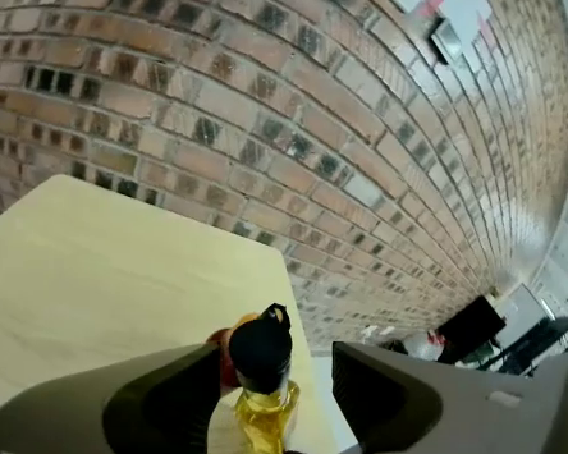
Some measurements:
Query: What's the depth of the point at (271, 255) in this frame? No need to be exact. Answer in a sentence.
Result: The distance between the lens and the point at (271, 255) is 51 centimeters.
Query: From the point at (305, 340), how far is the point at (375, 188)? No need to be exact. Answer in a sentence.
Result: Measured in 3D, the distance from the point at (305, 340) to the point at (375, 188) is 41 centimeters.
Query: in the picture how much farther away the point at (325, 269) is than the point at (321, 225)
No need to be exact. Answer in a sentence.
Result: The range offset of the point at (325, 269) beyond the point at (321, 225) is 11 centimeters.
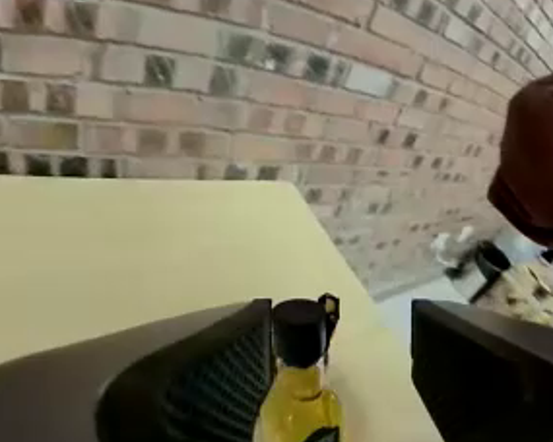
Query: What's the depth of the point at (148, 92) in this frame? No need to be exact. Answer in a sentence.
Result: The distance between the lens and the point at (148, 92) is 43 centimeters.
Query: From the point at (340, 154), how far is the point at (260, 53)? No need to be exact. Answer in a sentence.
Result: Measured in 3D, the distance from the point at (340, 154) to the point at (260, 53) is 30 centimeters.
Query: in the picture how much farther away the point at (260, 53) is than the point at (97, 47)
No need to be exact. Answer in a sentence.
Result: The range offset of the point at (260, 53) beyond the point at (97, 47) is 8 centimeters.
